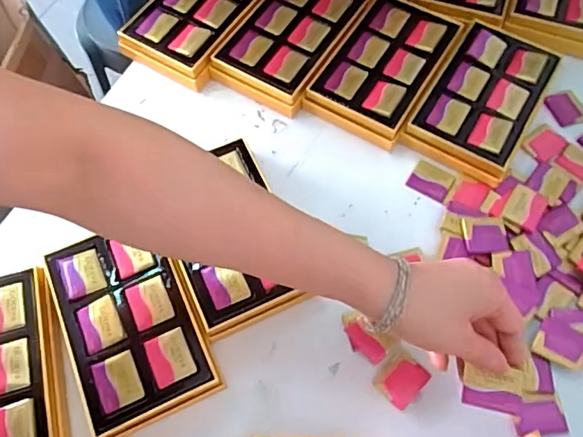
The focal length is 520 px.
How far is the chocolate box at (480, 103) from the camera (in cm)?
52.7
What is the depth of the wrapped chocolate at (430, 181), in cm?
50.2
